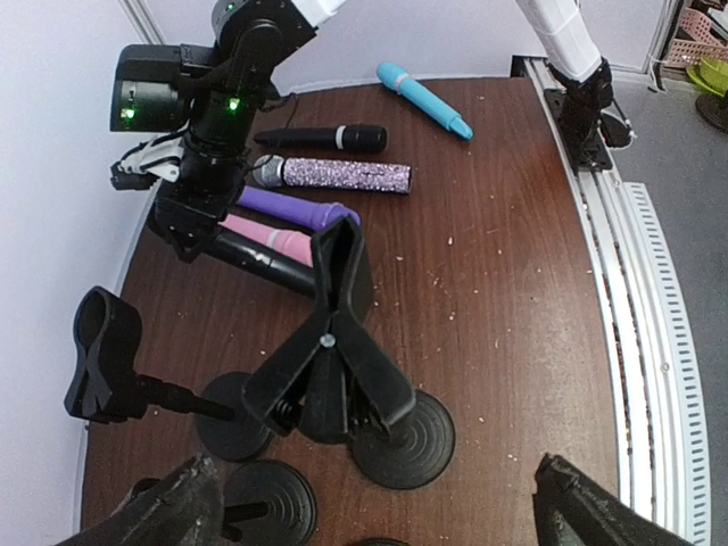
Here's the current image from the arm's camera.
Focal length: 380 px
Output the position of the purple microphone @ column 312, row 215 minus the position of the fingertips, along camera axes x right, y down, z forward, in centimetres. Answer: -8.1, -14.3, 39.4
